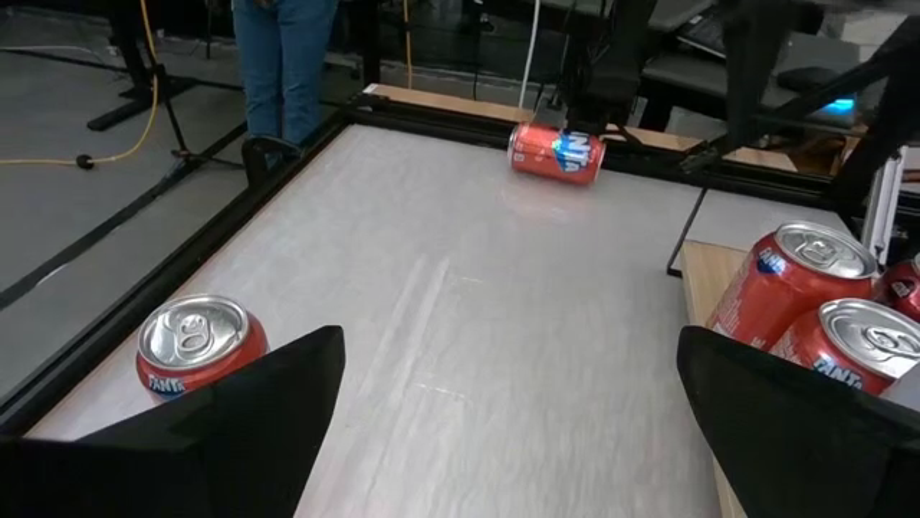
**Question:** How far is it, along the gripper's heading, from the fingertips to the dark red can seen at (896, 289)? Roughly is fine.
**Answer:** Something like 15 cm.

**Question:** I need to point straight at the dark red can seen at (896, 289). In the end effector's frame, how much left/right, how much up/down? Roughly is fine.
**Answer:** Shift 24 cm right and 5 cm down.

